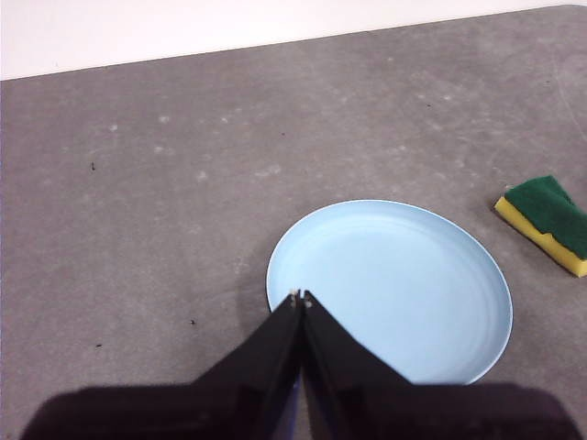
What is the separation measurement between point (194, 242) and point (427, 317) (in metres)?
0.230

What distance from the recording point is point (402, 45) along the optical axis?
780 millimetres

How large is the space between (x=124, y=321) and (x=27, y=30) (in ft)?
1.735

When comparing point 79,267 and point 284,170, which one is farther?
point 284,170

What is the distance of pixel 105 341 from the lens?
0.336 m

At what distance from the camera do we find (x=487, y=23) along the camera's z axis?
87.0 cm

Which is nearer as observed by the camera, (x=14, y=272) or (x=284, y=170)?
(x=14, y=272)

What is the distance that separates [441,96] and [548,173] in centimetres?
20.9

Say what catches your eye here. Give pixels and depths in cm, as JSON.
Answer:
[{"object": "plate", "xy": [390, 291], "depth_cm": 37.0}, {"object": "cloth", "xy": [548, 223], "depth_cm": 40.3}]

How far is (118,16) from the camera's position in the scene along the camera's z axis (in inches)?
25.79

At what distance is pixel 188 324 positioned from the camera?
350 mm

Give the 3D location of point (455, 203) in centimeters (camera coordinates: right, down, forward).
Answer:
(17.4, -2.0, 46.8)

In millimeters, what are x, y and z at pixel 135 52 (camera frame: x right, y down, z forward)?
(-276, -281, 700)

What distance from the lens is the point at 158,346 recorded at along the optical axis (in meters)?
0.334

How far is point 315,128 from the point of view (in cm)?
57.4

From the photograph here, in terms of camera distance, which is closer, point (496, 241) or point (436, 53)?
point (496, 241)

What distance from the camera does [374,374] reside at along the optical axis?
81mm

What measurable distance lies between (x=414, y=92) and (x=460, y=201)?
0.256 metres
